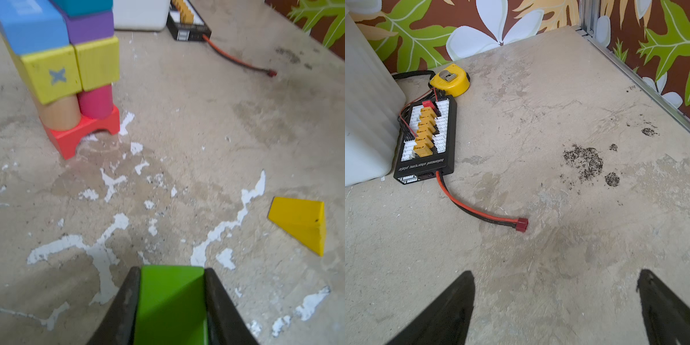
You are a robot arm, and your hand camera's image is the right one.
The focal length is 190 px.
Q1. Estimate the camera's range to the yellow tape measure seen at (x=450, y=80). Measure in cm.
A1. I'd estimate 35.5 centimeters.

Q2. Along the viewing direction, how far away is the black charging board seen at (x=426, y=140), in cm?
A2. Around 29.2 centimeters.

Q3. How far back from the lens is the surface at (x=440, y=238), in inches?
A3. Approximately 9.5 inches.

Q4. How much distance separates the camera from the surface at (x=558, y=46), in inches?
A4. The surface at (x=558, y=46) sits about 15.8 inches away.

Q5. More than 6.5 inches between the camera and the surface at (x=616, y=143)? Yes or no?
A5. Yes

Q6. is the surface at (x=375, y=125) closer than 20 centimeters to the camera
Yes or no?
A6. No

